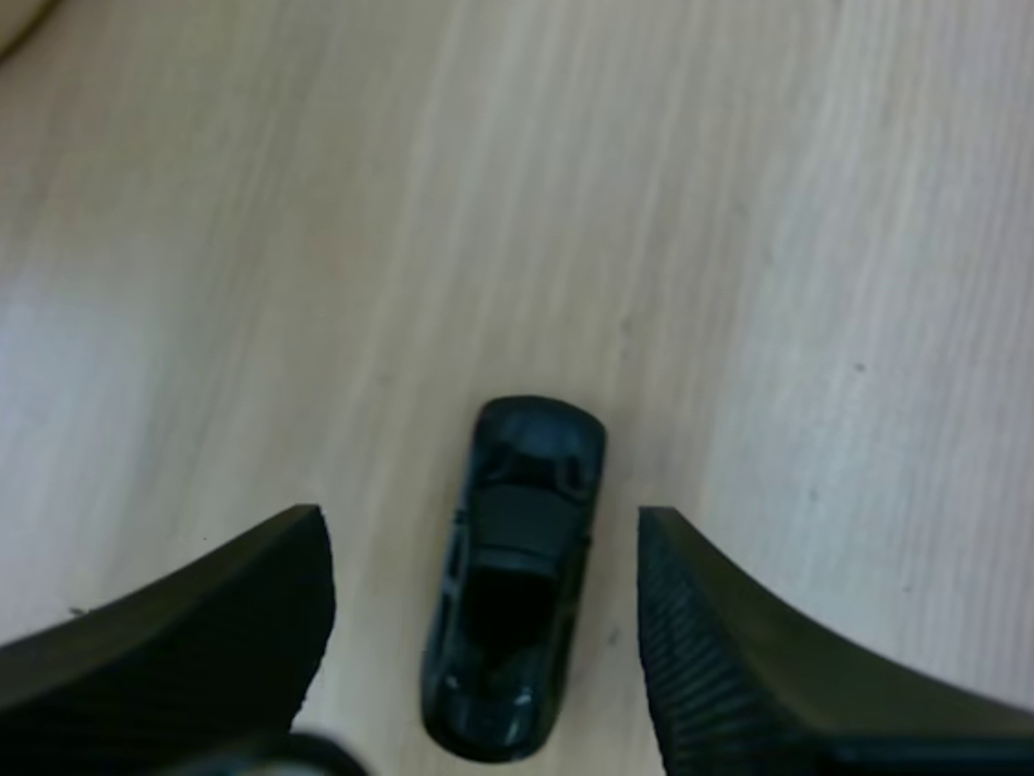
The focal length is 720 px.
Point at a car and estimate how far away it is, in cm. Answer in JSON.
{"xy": [515, 612], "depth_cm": 13.0}
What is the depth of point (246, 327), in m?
0.157
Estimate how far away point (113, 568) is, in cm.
15.1
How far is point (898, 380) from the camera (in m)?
0.158
